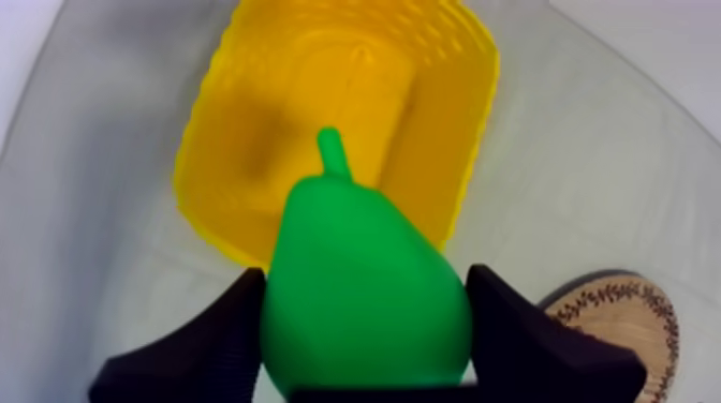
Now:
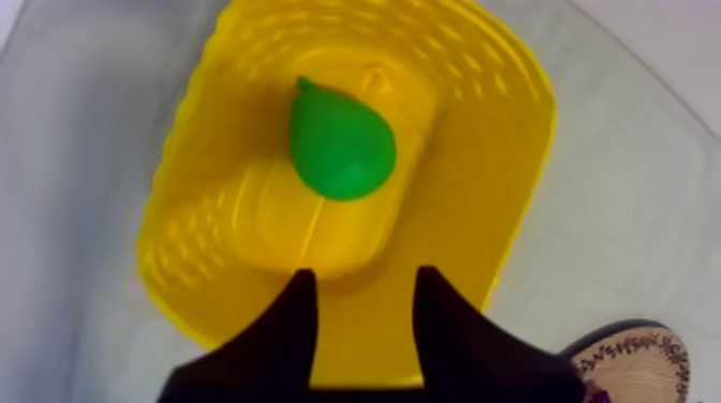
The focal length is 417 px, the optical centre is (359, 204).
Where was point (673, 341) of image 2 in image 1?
[655, 292]
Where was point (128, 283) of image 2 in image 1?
[151, 235]
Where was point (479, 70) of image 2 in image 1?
[439, 36]
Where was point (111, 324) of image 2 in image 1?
[134, 275]
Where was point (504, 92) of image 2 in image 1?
[461, 52]
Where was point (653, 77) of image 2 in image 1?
[609, 48]
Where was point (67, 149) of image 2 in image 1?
[102, 122]
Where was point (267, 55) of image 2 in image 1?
[273, 35]
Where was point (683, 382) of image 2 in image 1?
[673, 336]
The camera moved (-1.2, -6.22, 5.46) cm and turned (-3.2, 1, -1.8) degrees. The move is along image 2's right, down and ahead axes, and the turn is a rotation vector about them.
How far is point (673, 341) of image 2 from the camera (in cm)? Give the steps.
Same point in image 1: (655, 292)
Lens distortion: too large to triangulate
Estimated depth ~ 35.5 cm
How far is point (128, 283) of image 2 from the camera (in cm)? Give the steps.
Same point in image 1: (151, 235)
Lens distortion: too large to triangulate
Estimated depth ~ 30.0 cm
